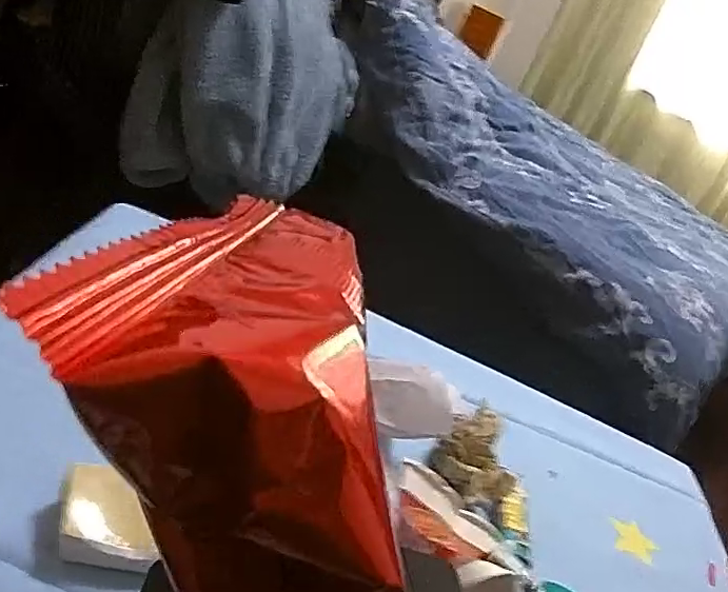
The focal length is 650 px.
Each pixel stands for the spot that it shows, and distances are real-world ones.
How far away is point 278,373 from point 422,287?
839 millimetres

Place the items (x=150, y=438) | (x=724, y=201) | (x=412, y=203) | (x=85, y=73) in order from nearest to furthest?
(x=150, y=438), (x=85, y=73), (x=412, y=203), (x=724, y=201)

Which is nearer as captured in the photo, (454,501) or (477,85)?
(454,501)

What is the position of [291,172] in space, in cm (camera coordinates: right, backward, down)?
(-9.2, -81.9, -16.0)

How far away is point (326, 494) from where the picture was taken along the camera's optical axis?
6.2 cm

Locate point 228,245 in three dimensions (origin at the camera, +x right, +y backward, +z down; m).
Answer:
(-0.020, -0.093, -0.007)

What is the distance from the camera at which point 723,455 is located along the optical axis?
1.948 m

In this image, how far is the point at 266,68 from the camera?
0.715m

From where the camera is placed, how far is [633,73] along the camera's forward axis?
10.279ft

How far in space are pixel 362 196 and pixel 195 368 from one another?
899 mm

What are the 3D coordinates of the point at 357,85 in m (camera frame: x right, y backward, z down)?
(-0.005, -0.923, -0.311)

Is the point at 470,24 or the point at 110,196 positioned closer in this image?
the point at 110,196

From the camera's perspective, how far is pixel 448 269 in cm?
87.1

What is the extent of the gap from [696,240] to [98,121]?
118.7 centimetres

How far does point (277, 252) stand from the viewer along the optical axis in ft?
0.308

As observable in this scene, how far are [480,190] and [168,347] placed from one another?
33.36 inches

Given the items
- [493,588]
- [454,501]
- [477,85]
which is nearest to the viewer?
[493,588]

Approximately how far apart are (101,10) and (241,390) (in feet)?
2.706

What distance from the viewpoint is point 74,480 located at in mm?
232

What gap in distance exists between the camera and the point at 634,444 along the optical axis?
54.2 cm

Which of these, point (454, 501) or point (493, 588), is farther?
point (454, 501)

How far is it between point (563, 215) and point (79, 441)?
0.746 m

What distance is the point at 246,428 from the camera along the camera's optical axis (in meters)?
0.060
